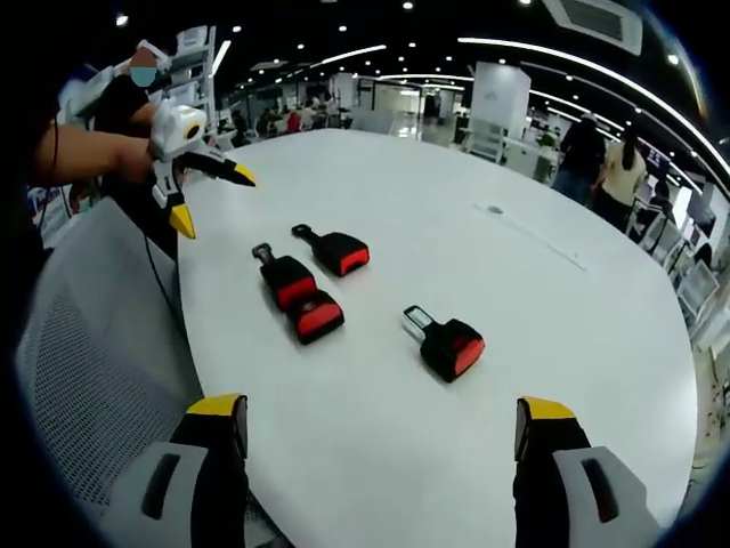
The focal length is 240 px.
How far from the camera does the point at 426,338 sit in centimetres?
22.7

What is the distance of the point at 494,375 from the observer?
213 millimetres

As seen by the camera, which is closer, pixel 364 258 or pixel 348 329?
pixel 348 329

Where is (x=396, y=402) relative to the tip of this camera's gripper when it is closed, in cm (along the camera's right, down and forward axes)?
(1.7, 4.3, 7.0)

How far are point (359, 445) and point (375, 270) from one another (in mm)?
220

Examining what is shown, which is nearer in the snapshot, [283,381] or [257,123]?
[283,381]

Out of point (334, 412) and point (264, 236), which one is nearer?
point (334, 412)

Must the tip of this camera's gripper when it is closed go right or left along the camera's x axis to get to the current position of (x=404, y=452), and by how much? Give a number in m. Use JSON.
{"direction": "right", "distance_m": 0.022}

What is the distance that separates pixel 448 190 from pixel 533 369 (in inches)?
19.46

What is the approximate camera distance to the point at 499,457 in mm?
150

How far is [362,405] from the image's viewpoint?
0.193 metres

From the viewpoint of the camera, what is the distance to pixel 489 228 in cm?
43.3

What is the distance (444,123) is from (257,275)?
216.06 inches

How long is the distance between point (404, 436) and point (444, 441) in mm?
35

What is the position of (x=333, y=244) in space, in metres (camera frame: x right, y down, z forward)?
(-0.052, -0.052, 0.316)

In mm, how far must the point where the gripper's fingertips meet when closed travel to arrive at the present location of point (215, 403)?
88

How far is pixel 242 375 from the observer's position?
20.5cm

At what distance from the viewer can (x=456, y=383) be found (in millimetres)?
209

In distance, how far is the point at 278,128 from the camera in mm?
4294

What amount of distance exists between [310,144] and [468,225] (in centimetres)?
98.8

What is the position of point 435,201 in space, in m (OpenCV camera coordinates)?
(0.140, -0.185, 0.511)

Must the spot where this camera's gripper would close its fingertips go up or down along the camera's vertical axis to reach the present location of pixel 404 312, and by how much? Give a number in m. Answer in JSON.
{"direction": "up", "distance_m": 0.030}

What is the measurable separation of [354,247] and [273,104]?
22.020 feet

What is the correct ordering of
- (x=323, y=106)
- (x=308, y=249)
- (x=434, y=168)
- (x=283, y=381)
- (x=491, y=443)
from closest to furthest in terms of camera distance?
(x=491, y=443)
(x=283, y=381)
(x=308, y=249)
(x=434, y=168)
(x=323, y=106)

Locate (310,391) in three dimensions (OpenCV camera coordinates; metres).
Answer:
(-0.056, 0.097, 0.201)

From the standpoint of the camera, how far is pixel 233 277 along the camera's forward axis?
0.308 metres

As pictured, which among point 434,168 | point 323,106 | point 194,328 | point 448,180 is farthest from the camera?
point 323,106
